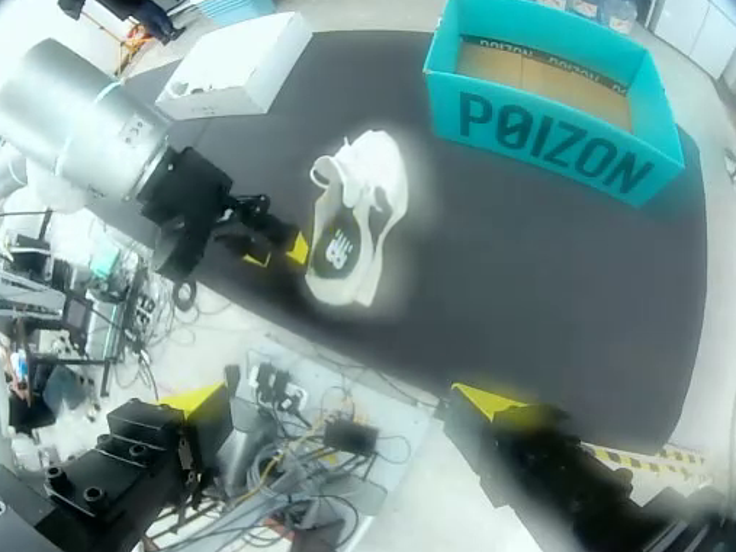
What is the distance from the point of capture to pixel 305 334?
482 millimetres

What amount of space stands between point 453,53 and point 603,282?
488mm

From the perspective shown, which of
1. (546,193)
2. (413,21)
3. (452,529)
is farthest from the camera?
(452,529)

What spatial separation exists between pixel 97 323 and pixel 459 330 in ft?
6.731

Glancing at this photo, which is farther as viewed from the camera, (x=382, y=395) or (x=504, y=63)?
(x=382, y=395)

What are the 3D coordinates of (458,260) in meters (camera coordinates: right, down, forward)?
(0.133, -0.023, 0.441)

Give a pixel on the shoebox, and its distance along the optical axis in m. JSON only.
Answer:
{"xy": [550, 116], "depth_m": 0.314}

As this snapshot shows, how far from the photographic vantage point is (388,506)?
1.012 metres

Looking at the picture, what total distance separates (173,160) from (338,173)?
0.625 ft

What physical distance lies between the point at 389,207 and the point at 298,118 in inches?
12.29

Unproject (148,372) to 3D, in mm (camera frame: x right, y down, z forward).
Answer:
(-1365, 613, 1498)

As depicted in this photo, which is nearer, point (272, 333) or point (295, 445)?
point (295, 445)

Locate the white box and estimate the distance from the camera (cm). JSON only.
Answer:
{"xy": [235, 64], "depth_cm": 53.6}

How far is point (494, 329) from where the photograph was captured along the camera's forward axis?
41.2cm

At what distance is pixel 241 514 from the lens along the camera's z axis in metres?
0.680

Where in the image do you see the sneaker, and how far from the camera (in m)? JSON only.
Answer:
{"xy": [356, 215], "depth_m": 0.381}

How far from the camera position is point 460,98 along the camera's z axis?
0.366 m

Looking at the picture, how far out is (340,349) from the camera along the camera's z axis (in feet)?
1.521

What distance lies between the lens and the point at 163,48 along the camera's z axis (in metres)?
2.449

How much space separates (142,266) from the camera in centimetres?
161.6
